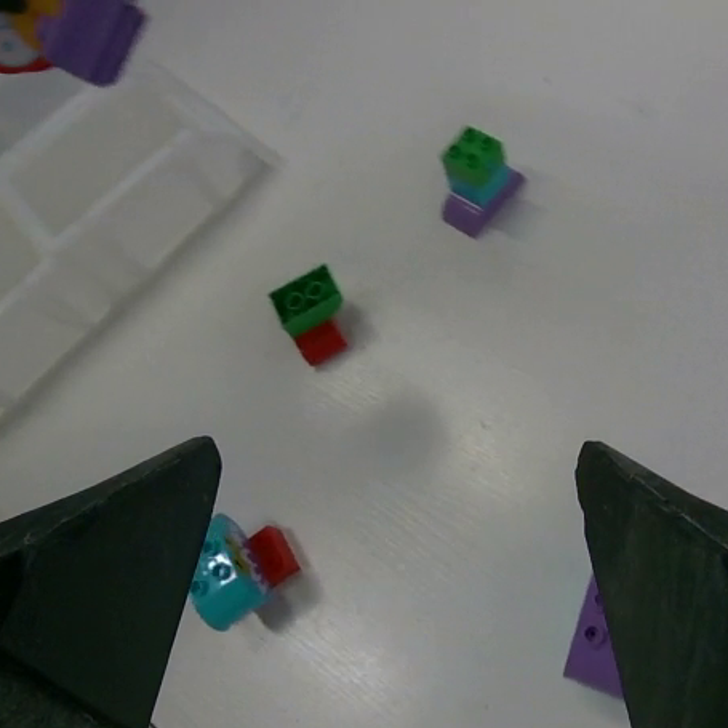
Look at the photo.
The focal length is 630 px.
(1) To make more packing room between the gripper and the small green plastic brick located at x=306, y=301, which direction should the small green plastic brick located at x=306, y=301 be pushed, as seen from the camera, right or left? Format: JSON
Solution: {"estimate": "left"}
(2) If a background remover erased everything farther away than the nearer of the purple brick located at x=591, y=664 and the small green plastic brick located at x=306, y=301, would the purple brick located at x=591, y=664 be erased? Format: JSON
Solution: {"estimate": "no"}
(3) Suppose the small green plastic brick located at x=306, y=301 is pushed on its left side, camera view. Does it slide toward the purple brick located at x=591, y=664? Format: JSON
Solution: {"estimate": "yes"}
